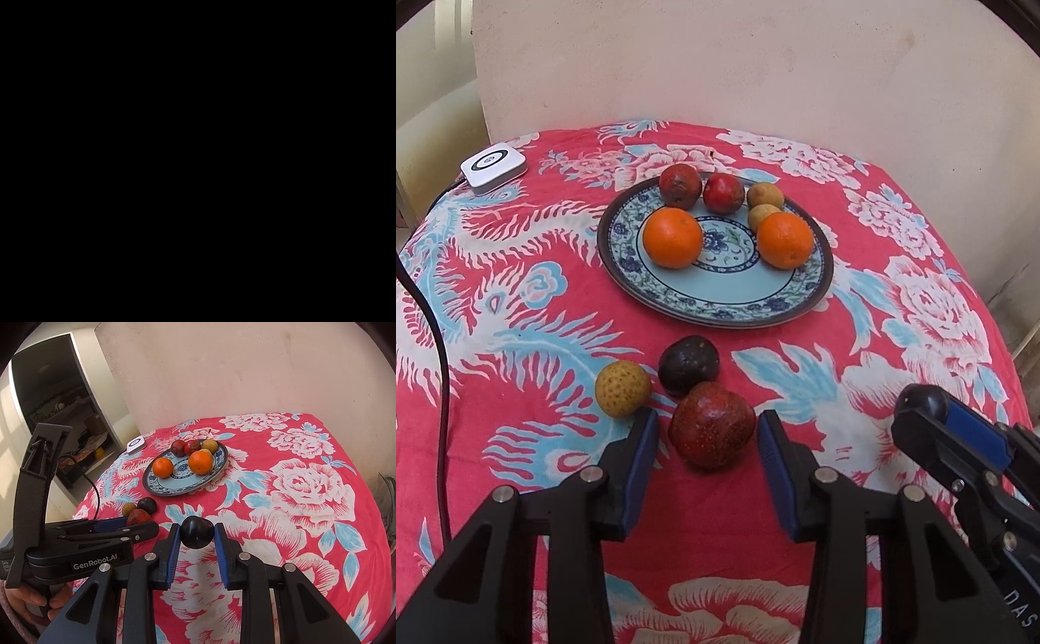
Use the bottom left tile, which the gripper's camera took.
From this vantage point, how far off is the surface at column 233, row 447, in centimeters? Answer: I'd estimate 26.1cm.
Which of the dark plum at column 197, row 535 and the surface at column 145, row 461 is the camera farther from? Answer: Probably the surface at column 145, row 461.
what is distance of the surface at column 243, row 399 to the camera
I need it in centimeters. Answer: Close to 33.5cm.
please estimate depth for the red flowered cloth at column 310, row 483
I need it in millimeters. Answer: Looks like 155mm.
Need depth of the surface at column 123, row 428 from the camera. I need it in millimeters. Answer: That's 1382mm.
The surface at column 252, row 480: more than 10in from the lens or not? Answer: No
